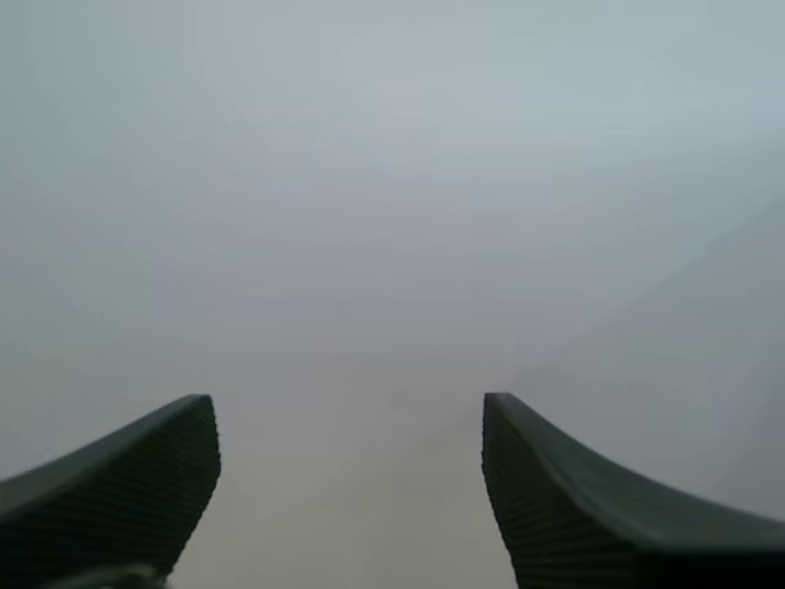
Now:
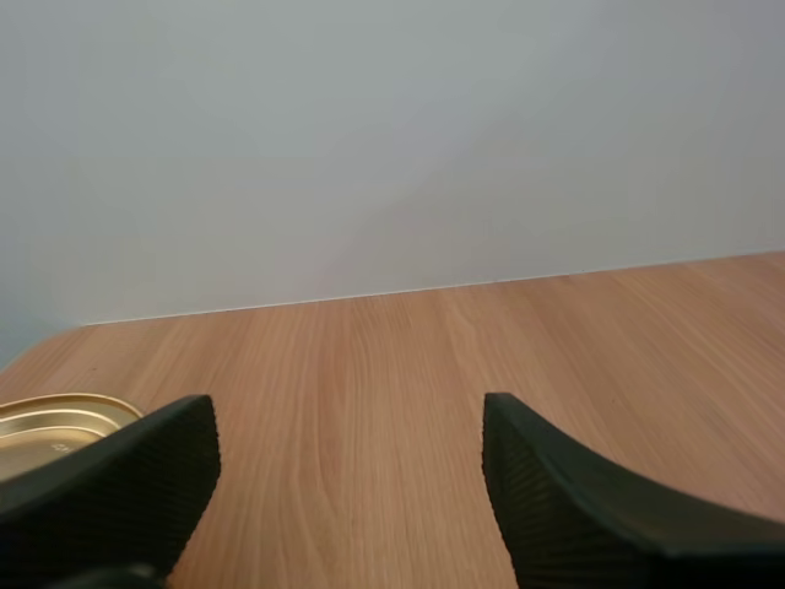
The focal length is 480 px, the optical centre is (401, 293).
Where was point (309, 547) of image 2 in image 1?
out of view
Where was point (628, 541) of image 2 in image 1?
on the gripper
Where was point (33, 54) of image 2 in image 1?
[36, 378]
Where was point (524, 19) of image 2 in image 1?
[428, 400]
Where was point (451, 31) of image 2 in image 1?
[374, 402]
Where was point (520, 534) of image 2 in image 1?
on the gripper
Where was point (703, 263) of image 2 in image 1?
out of view
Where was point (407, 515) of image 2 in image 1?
out of view
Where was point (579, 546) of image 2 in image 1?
on the gripper
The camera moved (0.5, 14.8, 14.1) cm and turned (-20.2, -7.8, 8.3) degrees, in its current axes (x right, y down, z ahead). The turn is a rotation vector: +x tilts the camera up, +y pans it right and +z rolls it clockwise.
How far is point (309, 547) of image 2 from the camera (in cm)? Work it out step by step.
In image 1: out of view, so can't triangulate
Depth: about 25.4 cm
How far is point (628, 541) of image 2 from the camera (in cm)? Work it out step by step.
In image 1: it moves with the camera, so can't triangulate
Depth: about 5.5 cm
